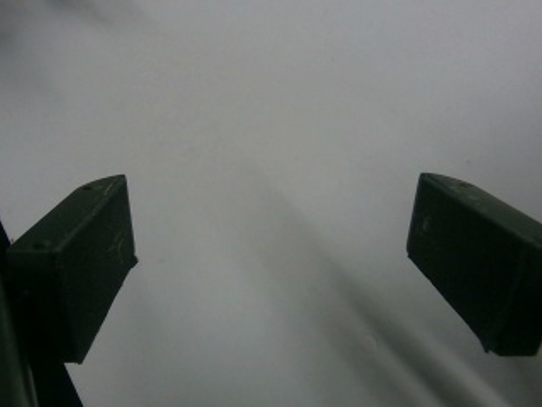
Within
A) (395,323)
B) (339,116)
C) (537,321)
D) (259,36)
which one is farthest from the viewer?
(259,36)

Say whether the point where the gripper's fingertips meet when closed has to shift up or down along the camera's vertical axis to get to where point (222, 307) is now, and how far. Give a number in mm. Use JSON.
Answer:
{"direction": "down", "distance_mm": 36}

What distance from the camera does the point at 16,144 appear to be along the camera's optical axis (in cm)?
21.5

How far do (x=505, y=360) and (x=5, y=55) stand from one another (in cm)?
35.0

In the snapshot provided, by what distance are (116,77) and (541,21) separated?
0.783 feet

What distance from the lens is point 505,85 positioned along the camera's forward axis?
0.180 meters

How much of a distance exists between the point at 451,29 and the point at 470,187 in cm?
14.6

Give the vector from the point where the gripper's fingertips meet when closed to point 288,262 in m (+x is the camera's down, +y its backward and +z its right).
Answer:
(0.018, -0.042, 0.006)

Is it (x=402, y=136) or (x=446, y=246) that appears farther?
(x=402, y=136)

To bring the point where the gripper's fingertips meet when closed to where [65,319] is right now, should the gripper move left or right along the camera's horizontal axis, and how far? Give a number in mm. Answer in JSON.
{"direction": "left", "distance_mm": 38}

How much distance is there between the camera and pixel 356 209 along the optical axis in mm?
161

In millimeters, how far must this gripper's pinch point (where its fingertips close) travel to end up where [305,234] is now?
49

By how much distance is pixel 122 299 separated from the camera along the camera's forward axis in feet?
0.517

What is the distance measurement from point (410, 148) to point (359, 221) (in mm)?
44

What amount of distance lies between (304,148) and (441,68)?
81 millimetres

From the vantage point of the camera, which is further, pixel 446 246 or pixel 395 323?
pixel 395 323

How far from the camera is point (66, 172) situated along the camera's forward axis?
19.8 cm

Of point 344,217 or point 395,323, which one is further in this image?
point 344,217

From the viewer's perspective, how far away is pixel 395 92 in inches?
7.41

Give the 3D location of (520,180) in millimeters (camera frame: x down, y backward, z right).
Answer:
(-9, -156, 101)

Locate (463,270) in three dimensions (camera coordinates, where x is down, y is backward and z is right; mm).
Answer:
(15, -88, 44)

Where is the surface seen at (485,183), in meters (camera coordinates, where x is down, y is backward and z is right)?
(-0.008, -0.158, 0.088)

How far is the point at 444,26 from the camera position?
0.204 meters

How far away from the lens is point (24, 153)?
210 millimetres

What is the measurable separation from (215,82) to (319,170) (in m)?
0.086

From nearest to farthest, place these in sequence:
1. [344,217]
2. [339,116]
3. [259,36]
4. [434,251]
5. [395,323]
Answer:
1. [434,251]
2. [395,323]
3. [344,217]
4. [339,116]
5. [259,36]

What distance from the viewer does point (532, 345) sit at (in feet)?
0.255
